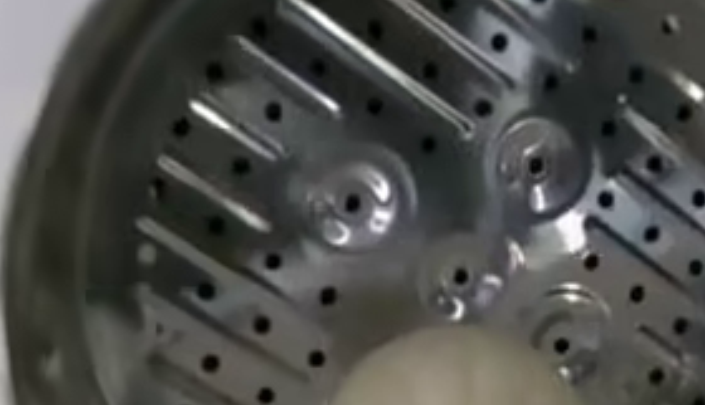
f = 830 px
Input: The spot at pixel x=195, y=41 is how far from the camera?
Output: 29.4cm
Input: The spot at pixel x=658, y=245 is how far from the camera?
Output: 32.1cm
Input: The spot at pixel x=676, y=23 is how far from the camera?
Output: 31.4cm
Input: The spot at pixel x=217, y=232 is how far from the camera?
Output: 30.4cm
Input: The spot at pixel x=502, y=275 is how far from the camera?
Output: 31.3cm
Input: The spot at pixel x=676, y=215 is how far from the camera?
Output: 32.2cm
